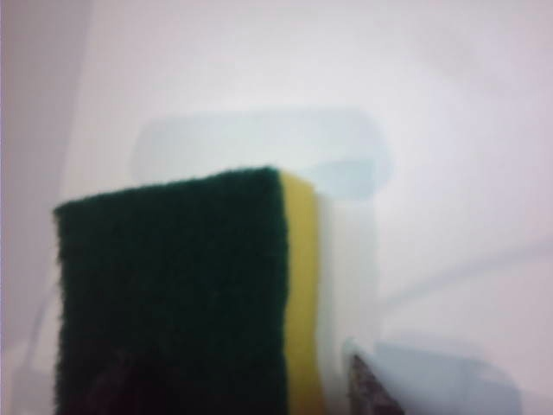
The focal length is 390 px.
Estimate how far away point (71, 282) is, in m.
0.11
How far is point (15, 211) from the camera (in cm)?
16.8
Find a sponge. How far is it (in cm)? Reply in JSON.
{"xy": [188, 278], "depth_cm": 9.4}
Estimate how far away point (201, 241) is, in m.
0.10
